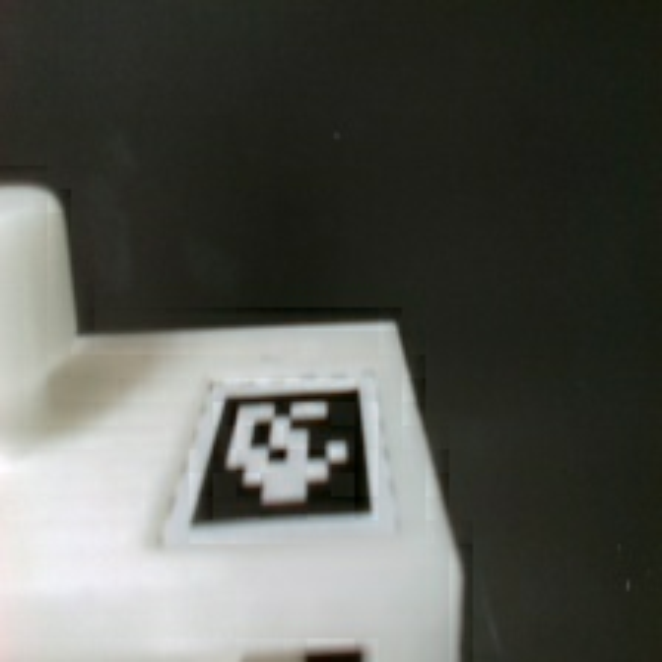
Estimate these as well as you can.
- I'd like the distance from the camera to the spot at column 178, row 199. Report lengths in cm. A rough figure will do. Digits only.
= 15
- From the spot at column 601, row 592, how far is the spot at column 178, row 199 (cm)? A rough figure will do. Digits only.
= 17
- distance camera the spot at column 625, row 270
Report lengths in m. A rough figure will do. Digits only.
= 0.15
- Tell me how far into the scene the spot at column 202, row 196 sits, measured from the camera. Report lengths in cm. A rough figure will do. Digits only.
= 15
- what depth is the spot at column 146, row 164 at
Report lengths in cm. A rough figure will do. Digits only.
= 14
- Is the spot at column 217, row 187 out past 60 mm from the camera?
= yes
